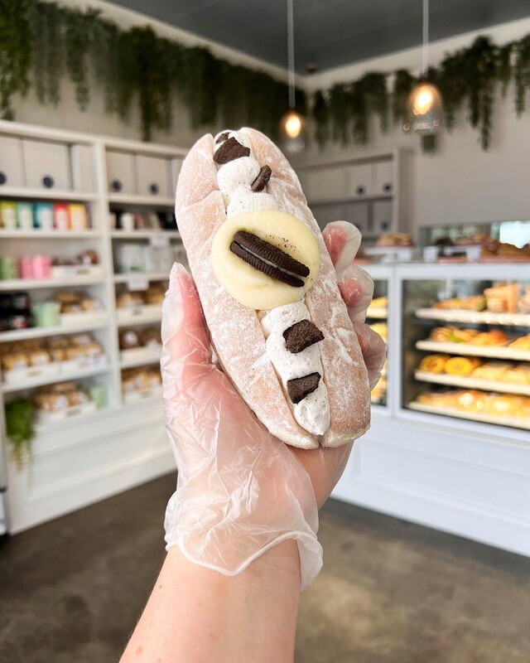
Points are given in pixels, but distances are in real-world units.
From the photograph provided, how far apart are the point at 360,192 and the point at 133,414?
312cm

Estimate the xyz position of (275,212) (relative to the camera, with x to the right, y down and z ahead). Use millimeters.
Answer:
(22, -255, 1104)

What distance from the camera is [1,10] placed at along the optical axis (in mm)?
3135

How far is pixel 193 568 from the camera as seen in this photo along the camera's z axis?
0.89 m

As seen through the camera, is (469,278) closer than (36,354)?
Yes

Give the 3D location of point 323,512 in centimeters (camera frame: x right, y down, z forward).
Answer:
(37, 114, 323)

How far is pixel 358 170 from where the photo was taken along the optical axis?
521 centimetres

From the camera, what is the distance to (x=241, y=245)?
1074mm

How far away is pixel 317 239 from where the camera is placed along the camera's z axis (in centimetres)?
124

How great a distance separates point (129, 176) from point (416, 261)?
2197 millimetres

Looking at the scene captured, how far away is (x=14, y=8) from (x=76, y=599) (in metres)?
3.45

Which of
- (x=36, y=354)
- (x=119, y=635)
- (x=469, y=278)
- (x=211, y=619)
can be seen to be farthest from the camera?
(x=36, y=354)

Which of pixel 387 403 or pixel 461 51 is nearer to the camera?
pixel 387 403

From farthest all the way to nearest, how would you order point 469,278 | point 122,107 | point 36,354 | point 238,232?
point 122,107
point 36,354
point 469,278
point 238,232

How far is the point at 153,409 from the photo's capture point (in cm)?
402

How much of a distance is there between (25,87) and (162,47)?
1.35 m

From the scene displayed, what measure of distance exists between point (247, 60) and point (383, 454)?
4.04 m

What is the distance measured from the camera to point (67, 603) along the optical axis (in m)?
2.51

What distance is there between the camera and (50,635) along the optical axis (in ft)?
7.56

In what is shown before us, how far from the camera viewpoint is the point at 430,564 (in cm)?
270

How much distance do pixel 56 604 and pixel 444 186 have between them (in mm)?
4568

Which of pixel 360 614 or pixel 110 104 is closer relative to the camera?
pixel 360 614

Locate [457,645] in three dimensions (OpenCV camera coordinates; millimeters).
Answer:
(808, 1315, 2154)
